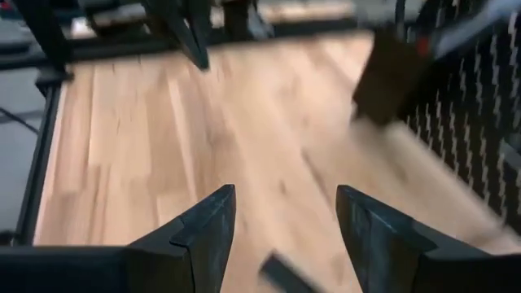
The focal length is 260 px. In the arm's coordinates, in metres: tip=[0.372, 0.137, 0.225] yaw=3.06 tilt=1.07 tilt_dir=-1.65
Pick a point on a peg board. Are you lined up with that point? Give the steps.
Peg board: at (471, 106)
Where the gripper would land, going straight down: below the picture
Offset right in the picture: about 0.260 m
Offset up in the picture: about 0.204 m
Picture right, in the arm's axes = (cos(yaw), sin(yaw)) = (cos(3.06), sin(3.06)) = (-0.997, 0.082)
Picture up, in the arm's axes = (-sin(yaw), cos(yaw)) = (-0.082, -0.997)
Move = offset right * picture right + offset up * picture up = 0.260 * (-0.997, 0.082) + 0.204 * (-0.082, -0.997) = (-0.276, -0.182) m
Target = tip + move = (0.372, 0.137) + (-0.276, -0.182) = (0.096, -0.045) m
Length of the move = sqrt((-0.276)^2 + (-0.182)^2) = 0.331 m
Lined up (within 0.02 m)? 0.331 >= 0.02, so no
